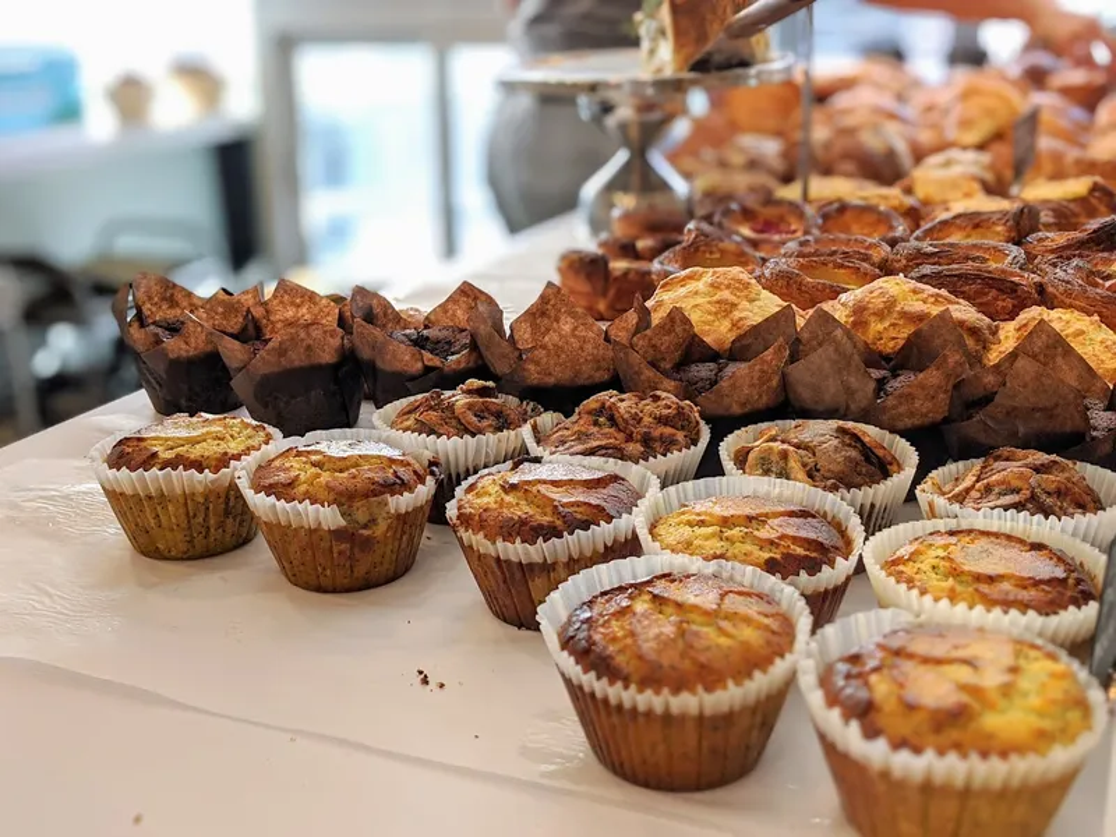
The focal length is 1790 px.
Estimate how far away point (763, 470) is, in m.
0.695
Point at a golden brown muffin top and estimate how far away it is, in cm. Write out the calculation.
Position in the image: (959, 692)
Endpoints: (822, 678), (1090, 709)
Size in pixels = √((1090 - 822)² + (709 - 678)²) = 270 px
Actual size ≈ 7.8 cm
Depth = focal length × actual size / size in pixels = 1790 × 7.8 / 270 = 51.7 cm
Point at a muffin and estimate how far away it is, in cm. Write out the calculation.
Position in the image: (675, 664)
Endpoints: (541, 628), (784, 695)
Size in pixels = √((784 - 541)² + (695 - 628)²) = 252 px
Actual size ≈ 7.9 cm
Depth = focal length × actual size / size in pixels = 1790 × 7.9 / 252 = 56.1 cm
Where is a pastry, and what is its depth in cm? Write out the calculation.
Position in the image: (544, 526)
Endpoints: (469, 562), (650, 476)
Size in pixels = √((650 - 469)² + (562 - 476)²) = 200 px
Actual size ≈ 7.4 cm
Depth = focal length × actual size / size in pixels = 1790 × 7.4 / 200 = 66.2 cm
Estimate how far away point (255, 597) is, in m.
0.689
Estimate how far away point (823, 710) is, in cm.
52.8
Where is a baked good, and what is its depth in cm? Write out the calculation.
Position in the image: (989, 571)
Endpoints: (886, 560), (1095, 590)
Size in pixels = √((1095 - 886)² + (590 - 560)²) = 211 px
Actual size ≈ 7.1 cm
Depth = focal length × actual size / size in pixels = 1790 × 7.1 / 211 = 60.2 cm
